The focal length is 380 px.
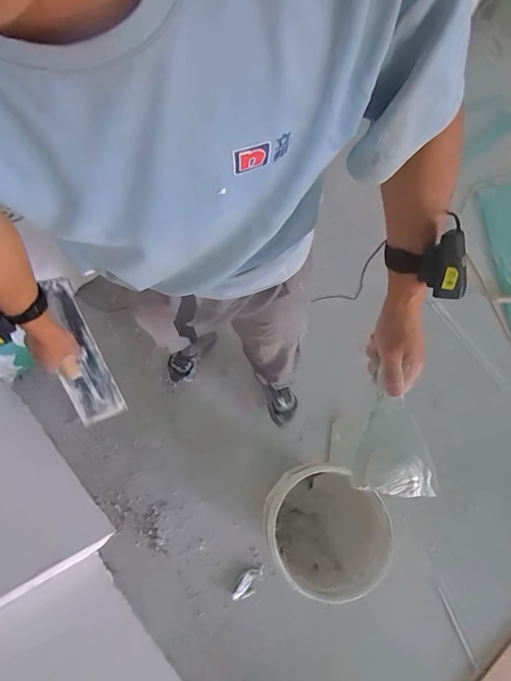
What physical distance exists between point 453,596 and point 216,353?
110.9 centimetres

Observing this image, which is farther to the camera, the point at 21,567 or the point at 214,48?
the point at 21,567

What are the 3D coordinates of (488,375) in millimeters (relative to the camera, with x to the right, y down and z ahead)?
(924, 138, 1524)

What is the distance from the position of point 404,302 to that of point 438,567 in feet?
3.907

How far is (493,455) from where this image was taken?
4.697ft

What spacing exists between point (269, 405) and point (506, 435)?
2.945 ft

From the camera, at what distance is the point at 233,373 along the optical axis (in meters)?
1.411

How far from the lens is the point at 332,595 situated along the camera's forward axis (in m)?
1.039

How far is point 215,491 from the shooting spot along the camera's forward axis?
51.76 inches

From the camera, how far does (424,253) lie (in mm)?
429

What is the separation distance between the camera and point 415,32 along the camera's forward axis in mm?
234

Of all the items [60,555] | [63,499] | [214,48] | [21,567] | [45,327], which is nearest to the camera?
[214,48]

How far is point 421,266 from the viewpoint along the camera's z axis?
434mm

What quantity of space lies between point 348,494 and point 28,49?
4.041ft

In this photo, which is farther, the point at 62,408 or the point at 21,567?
the point at 62,408

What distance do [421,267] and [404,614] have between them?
123.9 cm

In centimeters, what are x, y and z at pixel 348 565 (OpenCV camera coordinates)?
(26.1, 63.2, 107.9)

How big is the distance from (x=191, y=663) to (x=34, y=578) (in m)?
0.601

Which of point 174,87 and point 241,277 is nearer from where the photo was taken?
point 174,87

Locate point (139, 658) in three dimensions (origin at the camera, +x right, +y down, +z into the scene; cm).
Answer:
(-31.7, 86.9, 105.3)

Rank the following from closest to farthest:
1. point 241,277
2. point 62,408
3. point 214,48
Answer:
point 214,48
point 241,277
point 62,408

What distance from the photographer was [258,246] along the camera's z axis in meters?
0.411

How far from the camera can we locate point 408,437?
0.453m
